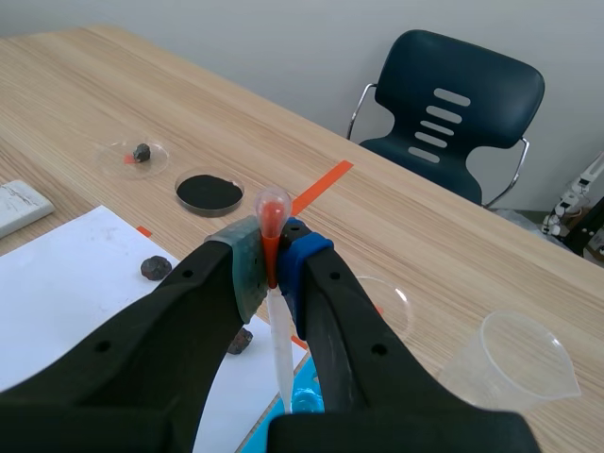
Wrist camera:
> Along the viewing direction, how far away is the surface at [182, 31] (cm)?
105.2 cm.
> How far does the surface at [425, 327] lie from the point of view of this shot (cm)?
Looks like 40.2 cm.
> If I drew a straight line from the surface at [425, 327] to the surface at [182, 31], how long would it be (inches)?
The distance is about 41.4 in.
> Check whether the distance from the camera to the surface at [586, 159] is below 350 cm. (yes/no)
yes
